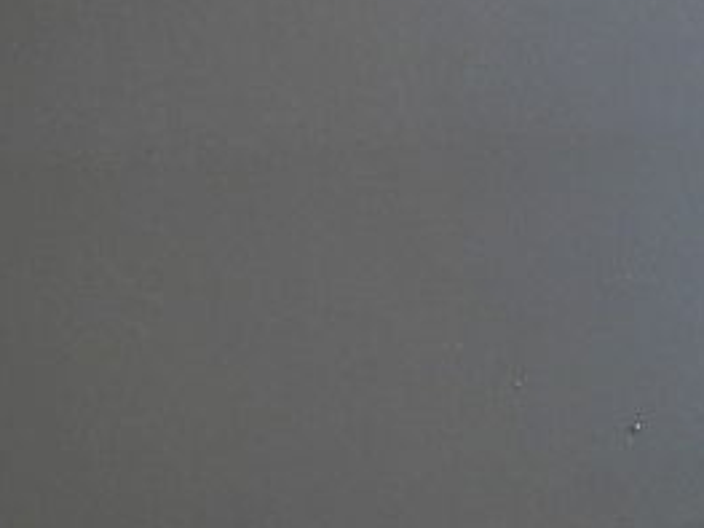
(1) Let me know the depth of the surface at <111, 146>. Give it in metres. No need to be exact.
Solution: Roughly 0.39 m.
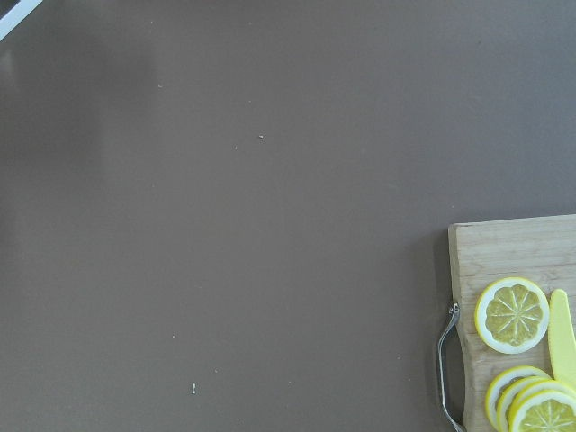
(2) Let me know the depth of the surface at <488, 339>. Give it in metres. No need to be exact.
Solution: Roughly 0.32 m.
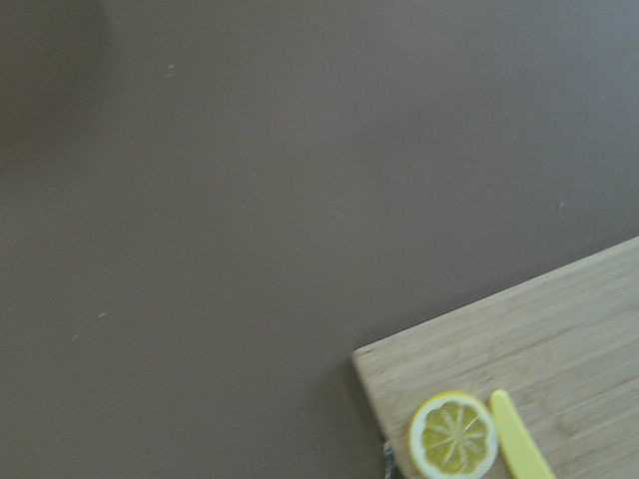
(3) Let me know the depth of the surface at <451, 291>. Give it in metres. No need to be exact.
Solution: Roughly 0.33 m.
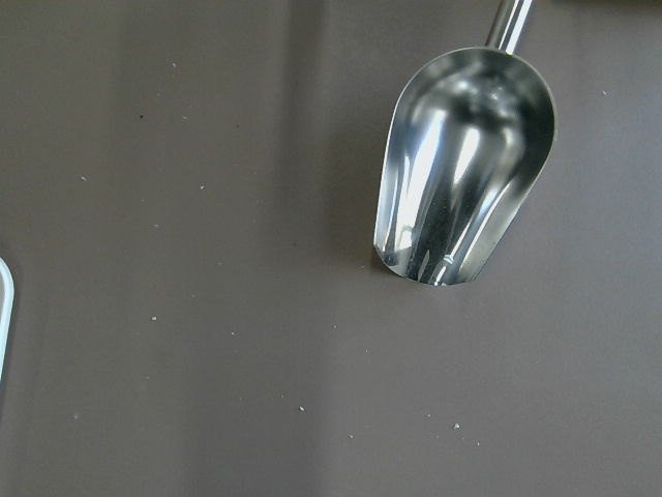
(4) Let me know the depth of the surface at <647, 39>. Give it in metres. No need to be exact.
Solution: Roughly 0.33 m.
